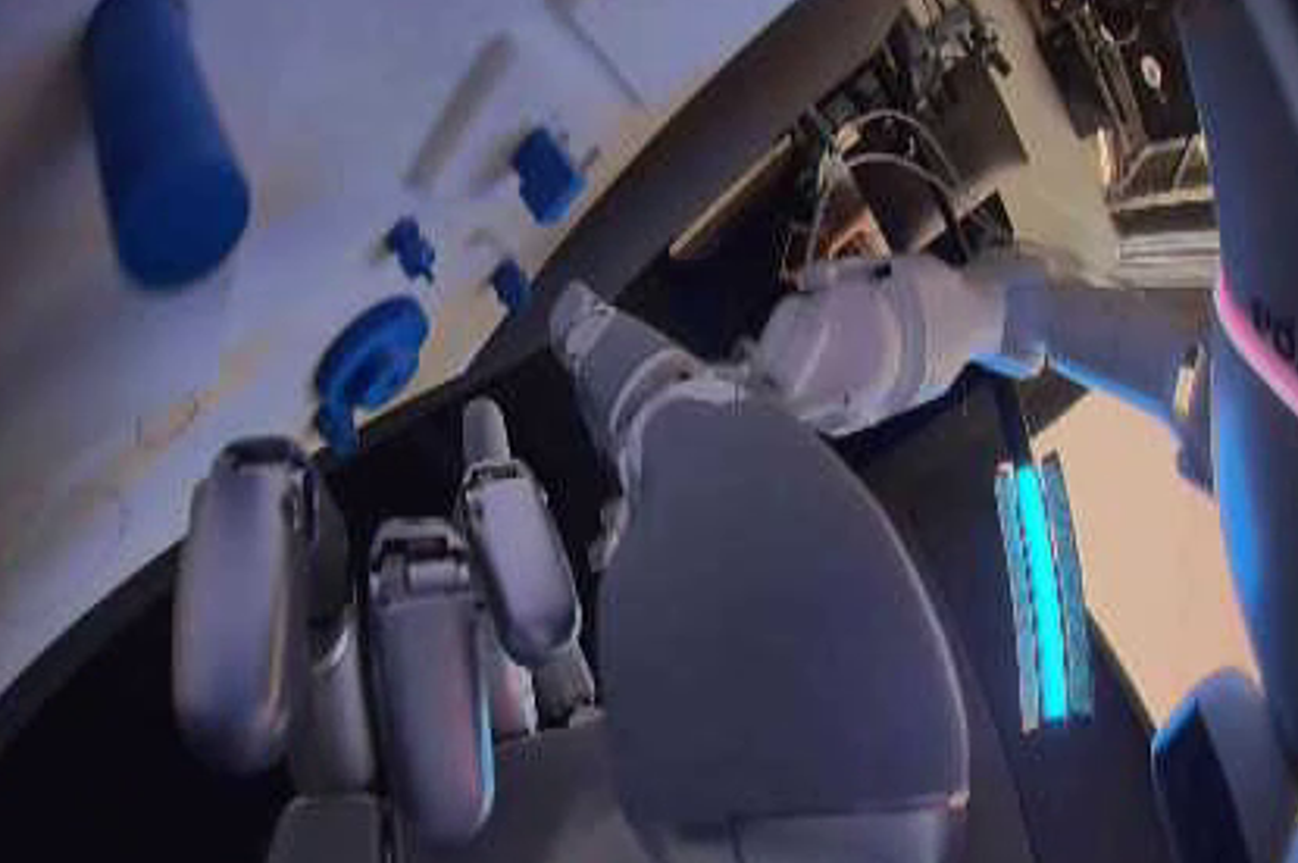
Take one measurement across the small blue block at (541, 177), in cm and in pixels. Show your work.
True size ~ 2.1 cm
Edge pixels: (520, 195), (566, 158)
Size in the image = sqrt((566 - 520)**2 + (195 - 158)**2) = 59 px
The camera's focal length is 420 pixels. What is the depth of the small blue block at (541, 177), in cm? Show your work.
Depth = focal length * true size / size in the image = 420 * 2.1 / 59 = 14.9 cm
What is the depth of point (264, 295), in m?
0.10
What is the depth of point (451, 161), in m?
0.12
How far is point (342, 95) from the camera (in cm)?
7.5
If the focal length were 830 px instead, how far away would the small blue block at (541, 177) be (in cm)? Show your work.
Depth = focal length * true size / size in the image = 830 * 2.1 / 59 = 29.5 cm
